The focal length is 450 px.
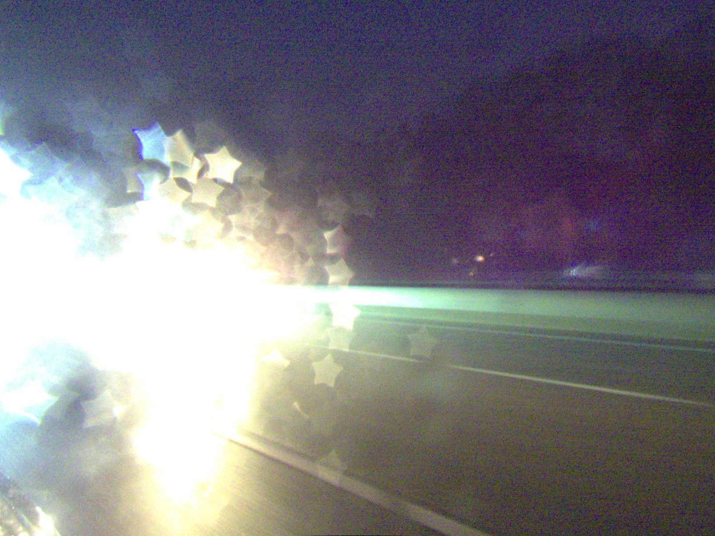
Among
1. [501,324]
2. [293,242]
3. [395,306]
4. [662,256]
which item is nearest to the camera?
[501,324]

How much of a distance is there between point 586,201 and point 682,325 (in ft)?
105

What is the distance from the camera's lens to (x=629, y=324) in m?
9.63

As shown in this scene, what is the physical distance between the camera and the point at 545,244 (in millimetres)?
41553

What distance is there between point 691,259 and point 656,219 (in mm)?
4559

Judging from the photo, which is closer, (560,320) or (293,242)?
(560,320)

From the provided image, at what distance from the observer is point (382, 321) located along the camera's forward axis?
12.9m

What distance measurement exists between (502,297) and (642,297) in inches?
125

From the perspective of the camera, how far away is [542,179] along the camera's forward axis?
178 ft

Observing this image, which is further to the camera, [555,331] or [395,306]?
[395,306]

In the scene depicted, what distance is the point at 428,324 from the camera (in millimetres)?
11736

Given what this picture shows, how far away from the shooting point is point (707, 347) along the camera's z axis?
336 inches

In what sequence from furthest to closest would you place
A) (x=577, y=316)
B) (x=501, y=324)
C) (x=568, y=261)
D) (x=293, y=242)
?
(x=293, y=242), (x=568, y=261), (x=501, y=324), (x=577, y=316)

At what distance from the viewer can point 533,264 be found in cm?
3810

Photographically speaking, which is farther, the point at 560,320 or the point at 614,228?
the point at 614,228

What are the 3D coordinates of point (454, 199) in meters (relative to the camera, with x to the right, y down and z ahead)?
(13.98, -9.50, 63.39)

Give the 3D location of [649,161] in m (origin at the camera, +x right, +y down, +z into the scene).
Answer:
(30.84, -10.93, 46.65)

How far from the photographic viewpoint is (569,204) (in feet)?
128

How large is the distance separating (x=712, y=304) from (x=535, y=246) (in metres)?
33.0

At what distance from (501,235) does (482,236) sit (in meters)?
2.95

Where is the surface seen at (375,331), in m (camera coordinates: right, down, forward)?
(0.44, 1.49, 10.71)

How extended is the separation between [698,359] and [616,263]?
31.3m

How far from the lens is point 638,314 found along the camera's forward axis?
31.6 ft
